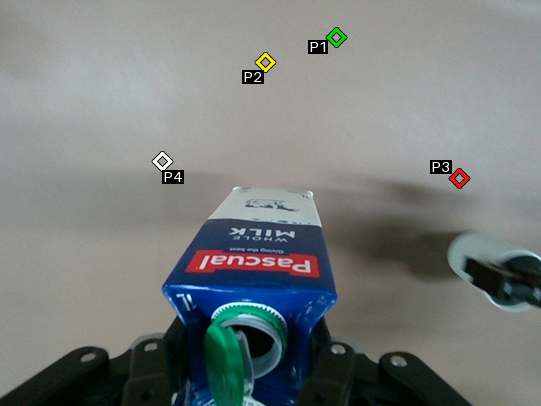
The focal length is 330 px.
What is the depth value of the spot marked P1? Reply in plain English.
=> Close to 43.6 cm.
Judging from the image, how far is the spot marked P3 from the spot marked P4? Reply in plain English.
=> About 43.6 cm.
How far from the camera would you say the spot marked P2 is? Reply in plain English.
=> Approximately 44.2 cm.
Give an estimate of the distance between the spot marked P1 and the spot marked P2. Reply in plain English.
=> They're about 9.9 cm apart.
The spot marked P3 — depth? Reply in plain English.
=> 48.3 cm.
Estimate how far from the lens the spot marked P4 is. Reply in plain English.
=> Maybe 47.1 cm.
